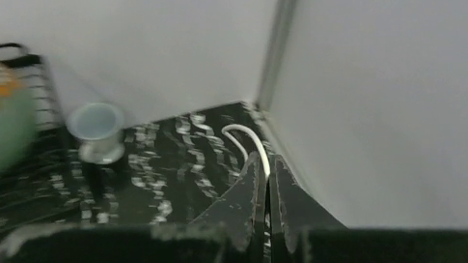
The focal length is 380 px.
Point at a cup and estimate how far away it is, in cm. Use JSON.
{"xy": [96, 123], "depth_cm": 69.3}
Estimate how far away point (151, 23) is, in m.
0.64
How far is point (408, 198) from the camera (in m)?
0.57
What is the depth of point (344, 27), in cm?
60.7
